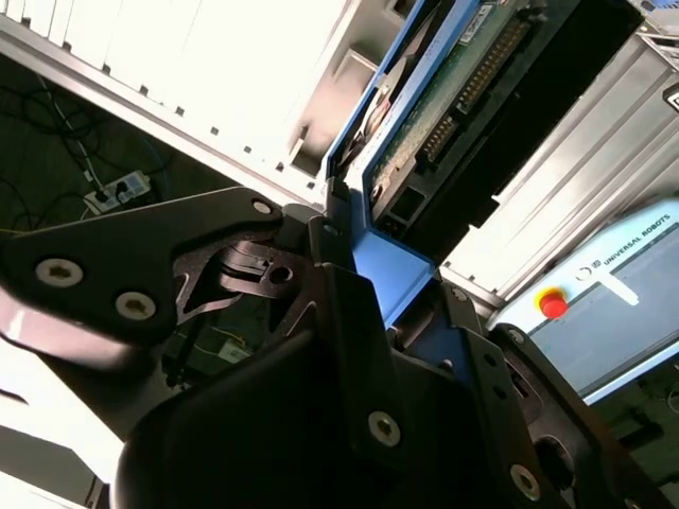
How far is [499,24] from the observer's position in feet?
0.36

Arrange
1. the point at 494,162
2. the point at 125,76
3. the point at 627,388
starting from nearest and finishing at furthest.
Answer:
the point at 494,162 < the point at 125,76 < the point at 627,388

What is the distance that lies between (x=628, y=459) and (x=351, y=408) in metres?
0.07

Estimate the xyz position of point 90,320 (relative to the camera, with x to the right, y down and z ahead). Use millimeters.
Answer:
(-37, 10, 63)

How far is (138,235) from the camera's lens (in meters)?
0.08

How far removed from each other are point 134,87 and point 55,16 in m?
0.09

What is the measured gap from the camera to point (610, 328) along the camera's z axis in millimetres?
534

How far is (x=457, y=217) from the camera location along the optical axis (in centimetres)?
12.5

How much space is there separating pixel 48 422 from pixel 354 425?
53 mm

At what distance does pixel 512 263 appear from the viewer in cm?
52.6

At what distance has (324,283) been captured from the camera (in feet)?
0.30

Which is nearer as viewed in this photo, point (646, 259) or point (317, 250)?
point (317, 250)

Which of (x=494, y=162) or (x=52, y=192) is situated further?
(x=52, y=192)

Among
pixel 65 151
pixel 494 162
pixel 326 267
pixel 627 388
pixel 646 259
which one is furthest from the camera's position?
pixel 627 388

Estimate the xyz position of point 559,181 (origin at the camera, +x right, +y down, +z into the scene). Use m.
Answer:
(0.250, -0.079, 0.470)

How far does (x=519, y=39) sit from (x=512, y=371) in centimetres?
8.8

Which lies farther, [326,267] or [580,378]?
[580,378]

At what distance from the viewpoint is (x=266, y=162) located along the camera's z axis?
0.47m

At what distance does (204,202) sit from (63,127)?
147.2 cm

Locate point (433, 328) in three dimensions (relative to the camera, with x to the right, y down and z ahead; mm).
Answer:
(27, 22, 119)

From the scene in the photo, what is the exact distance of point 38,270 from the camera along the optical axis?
6.5cm

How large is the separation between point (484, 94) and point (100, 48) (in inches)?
17.06

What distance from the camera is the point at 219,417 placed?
6.2 cm
